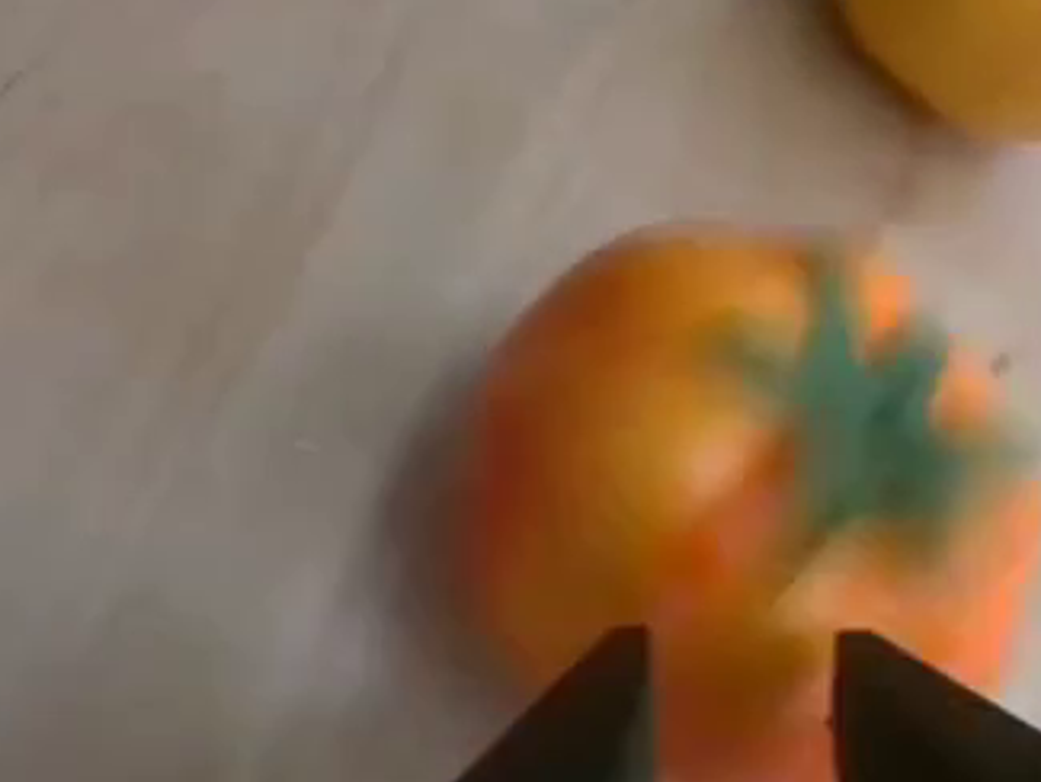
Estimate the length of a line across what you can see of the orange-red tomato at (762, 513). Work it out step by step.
True size ~ 7.7 cm
Edge pixels: (506, 337), (999, 676)
Apparent size = sqrt((999 - 506)**2 + (676 - 337)**2) = 598 px
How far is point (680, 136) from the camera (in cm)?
19.7
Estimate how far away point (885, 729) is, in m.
0.086
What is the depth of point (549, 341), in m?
0.130
